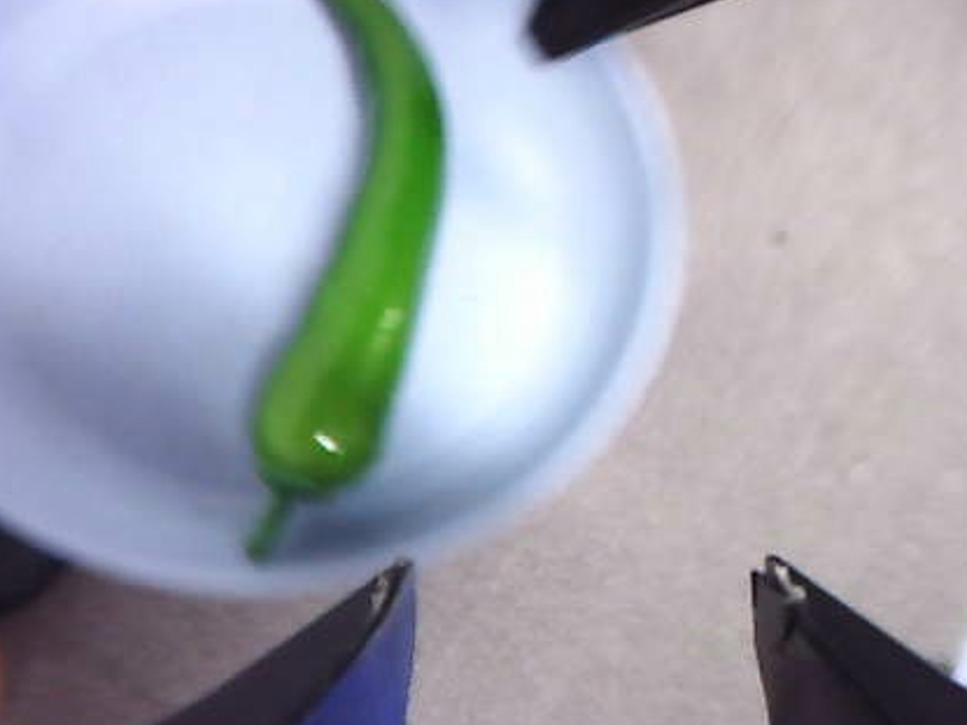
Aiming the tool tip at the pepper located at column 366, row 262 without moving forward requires five centimetres left and one centimetre up.
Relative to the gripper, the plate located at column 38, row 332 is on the left.
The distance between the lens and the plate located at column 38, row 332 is twenty-six centimetres.
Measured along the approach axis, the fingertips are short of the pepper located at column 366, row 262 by fourteen centimetres.
